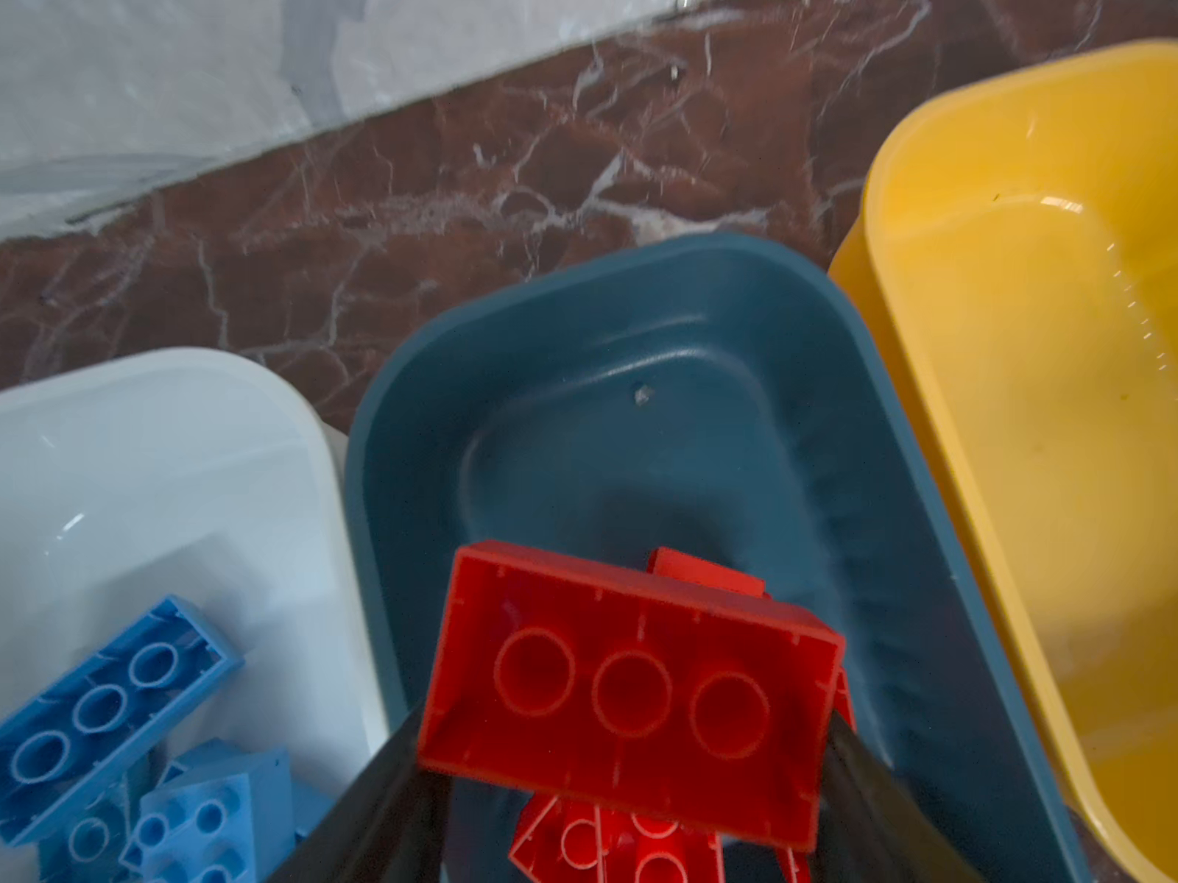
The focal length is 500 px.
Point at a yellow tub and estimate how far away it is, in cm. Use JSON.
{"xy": [1090, 286], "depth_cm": 22.6}
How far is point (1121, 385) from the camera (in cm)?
22.0
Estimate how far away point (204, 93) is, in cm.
22.4
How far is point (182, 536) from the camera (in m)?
0.198
